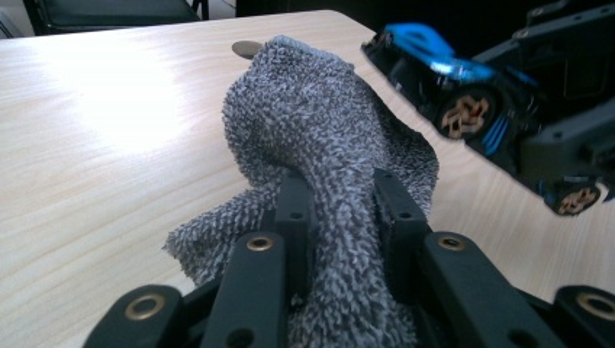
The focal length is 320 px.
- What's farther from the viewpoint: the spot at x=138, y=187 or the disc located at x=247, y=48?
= disc located at x=247, y=48
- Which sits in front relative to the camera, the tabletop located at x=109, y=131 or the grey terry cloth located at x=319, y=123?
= grey terry cloth
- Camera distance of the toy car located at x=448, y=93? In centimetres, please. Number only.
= 11.0
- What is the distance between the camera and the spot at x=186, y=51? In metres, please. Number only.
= 0.334
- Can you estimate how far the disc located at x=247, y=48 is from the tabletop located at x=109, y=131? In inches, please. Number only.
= 7.8
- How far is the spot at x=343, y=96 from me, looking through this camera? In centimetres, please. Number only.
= 11.9
